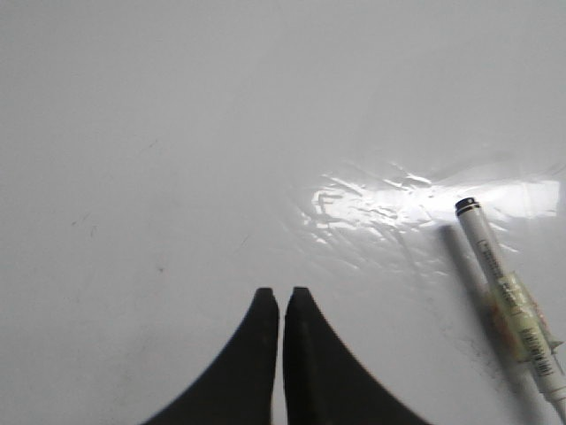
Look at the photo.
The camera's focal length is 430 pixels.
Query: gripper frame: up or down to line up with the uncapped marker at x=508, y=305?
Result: down
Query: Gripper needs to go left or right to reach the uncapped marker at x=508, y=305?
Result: right
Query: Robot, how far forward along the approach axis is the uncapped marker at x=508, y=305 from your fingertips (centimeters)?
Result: about 10.8 cm
